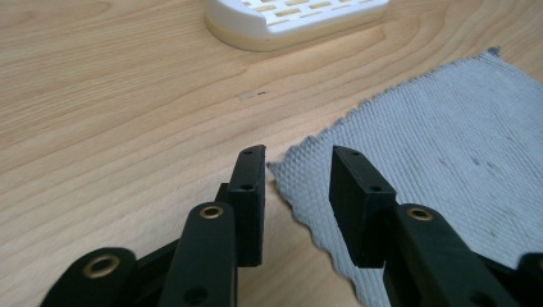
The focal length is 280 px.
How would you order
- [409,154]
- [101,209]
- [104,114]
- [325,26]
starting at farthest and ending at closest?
1. [325,26]
2. [409,154]
3. [104,114]
4. [101,209]

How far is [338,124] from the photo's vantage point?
15.8 cm

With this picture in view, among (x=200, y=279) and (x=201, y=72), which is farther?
(x=201, y=72)

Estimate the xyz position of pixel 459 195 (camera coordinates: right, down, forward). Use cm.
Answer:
(10.0, 2.2, 14.7)

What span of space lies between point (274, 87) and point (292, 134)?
0.036 meters

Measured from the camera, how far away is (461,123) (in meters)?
0.180

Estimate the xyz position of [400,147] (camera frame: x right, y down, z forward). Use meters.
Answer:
(0.073, -0.004, 0.159)

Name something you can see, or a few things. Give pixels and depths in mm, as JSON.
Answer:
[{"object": "cloth", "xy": [448, 147], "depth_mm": 166}, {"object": "white rack", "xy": [288, 19], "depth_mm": 189}]

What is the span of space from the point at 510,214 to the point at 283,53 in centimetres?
16.1

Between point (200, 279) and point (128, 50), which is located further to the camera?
point (128, 50)

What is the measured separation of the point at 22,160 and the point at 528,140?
285 millimetres

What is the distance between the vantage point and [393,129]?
6.52 inches

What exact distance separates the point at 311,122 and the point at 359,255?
0.093 m

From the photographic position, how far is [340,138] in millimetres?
153

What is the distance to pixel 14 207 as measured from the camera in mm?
107

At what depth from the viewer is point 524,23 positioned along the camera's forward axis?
0.939 ft

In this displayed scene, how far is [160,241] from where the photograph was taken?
11.0 cm

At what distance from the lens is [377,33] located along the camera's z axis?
225mm
